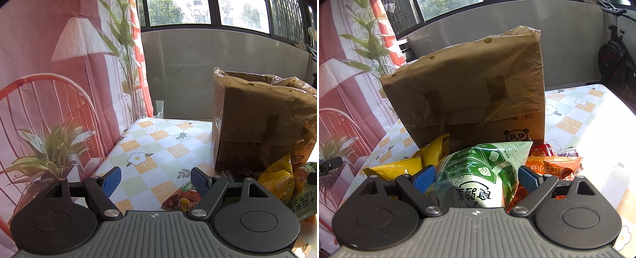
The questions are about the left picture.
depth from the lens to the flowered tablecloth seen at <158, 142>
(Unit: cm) Estimated at 49.2 cm.
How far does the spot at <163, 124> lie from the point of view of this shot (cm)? The depth is 58.5 cm.
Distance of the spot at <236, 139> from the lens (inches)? It's roughly 11.1 in from the lens.
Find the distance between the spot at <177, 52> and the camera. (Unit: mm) That's 1276 mm.
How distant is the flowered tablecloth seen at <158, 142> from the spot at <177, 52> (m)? Close to 1.152 m.
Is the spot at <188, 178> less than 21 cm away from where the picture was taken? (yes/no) no
